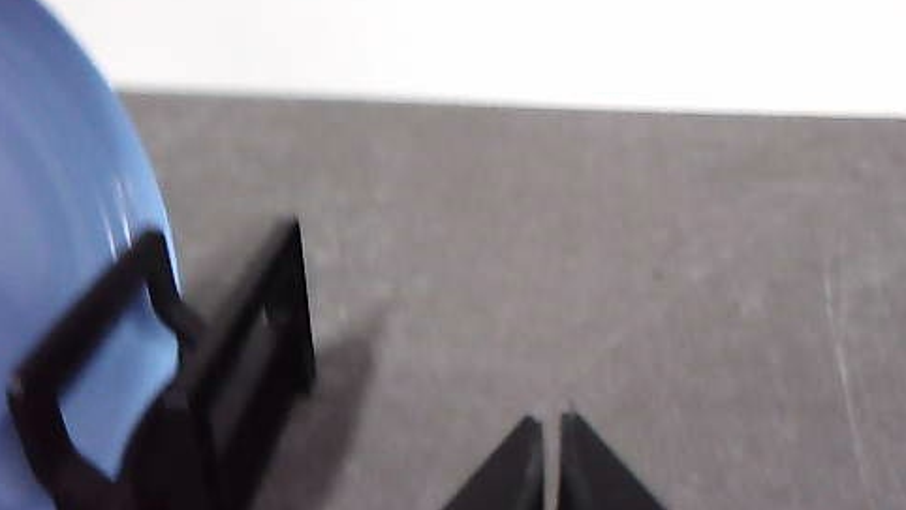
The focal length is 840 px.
Operator: Would moving the gripper 11 centimetres in its pointing direction leave it still before the blue plate near x=46, y=187?
Robot: yes
Operator: Figure out whether the blue plate near x=46, y=187 lies left or right of the hand.
Robot: left
